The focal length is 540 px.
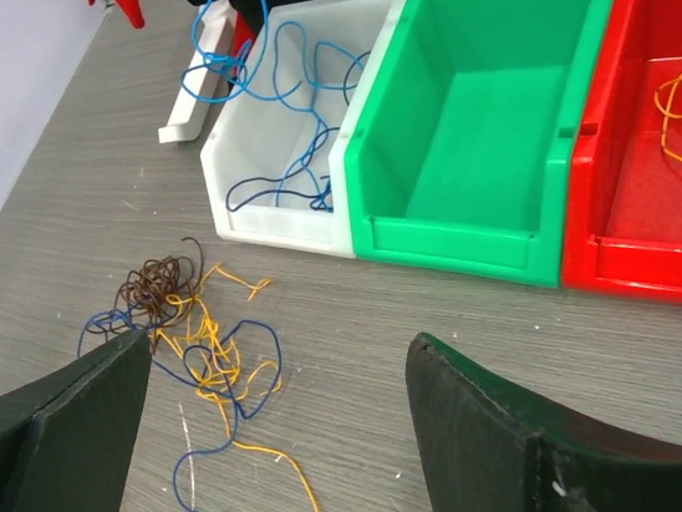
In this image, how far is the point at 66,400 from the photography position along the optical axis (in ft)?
0.295

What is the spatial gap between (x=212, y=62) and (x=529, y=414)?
522 mm

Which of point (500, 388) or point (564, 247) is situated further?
point (564, 247)

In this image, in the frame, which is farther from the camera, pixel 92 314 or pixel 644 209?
pixel 92 314

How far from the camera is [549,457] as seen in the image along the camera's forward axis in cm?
7.3

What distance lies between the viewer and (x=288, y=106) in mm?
442

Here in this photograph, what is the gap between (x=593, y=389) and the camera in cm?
28.2

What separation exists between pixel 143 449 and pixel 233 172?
216 millimetres

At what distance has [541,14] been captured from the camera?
1.142 ft

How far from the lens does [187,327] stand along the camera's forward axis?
1.370 ft

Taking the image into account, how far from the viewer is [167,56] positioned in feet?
2.070

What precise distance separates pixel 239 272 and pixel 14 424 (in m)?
0.347

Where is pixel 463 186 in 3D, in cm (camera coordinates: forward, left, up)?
(36.8, -8.0, 4.6)

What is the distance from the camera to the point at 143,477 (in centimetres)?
36.9

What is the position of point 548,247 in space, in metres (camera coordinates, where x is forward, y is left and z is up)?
(0.279, -0.102, 0.004)

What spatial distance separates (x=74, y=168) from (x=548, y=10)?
0.515m

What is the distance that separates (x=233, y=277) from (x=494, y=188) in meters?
0.197

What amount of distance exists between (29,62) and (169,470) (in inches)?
26.66

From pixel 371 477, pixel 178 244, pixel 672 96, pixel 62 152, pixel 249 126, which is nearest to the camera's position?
pixel 371 477

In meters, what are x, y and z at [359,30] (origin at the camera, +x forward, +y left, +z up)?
(0.406, -0.012, 0.166)

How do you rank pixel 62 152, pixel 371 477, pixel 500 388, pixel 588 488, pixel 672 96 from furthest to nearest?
pixel 62 152 > pixel 672 96 > pixel 371 477 > pixel 500 388 > pixel 588 488

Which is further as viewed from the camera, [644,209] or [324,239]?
[324,239]

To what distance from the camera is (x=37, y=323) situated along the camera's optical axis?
50.7 cm
